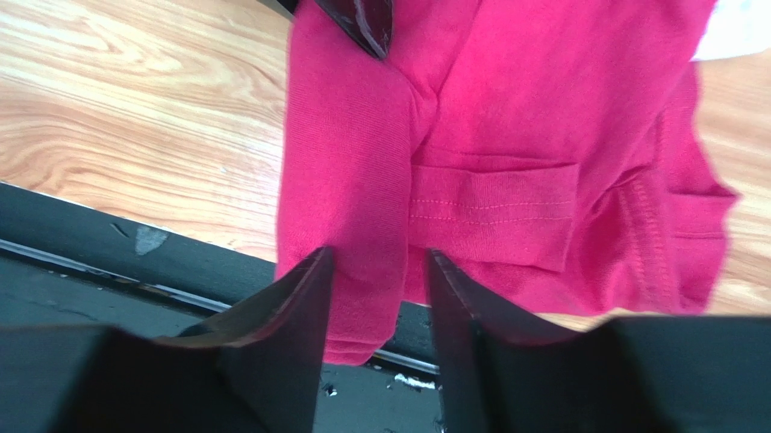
Gripper pointing at the pink cloth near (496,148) with under 3.3 centimeters of offset from its axis? -> No.
How far forward along the gripper's axis does the pink cloth sit relative to the gripper's fingertips, in cm? -> It's 5.6 centimeters.
